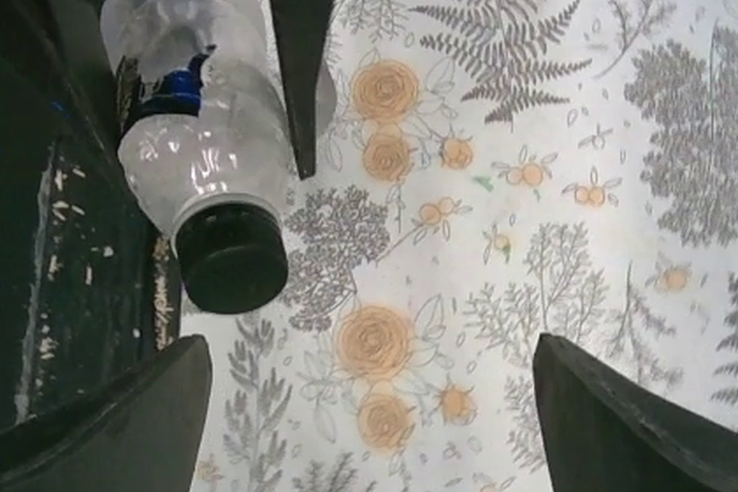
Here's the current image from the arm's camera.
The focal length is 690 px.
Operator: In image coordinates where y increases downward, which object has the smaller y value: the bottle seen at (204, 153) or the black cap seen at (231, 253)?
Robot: the bottle
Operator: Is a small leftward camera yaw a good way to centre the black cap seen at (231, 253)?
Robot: yes
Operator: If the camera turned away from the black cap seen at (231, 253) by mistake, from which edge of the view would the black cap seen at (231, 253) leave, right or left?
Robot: left
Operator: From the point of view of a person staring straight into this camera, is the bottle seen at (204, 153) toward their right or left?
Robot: right
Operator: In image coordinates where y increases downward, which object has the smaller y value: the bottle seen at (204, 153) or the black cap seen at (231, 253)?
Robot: the bottle
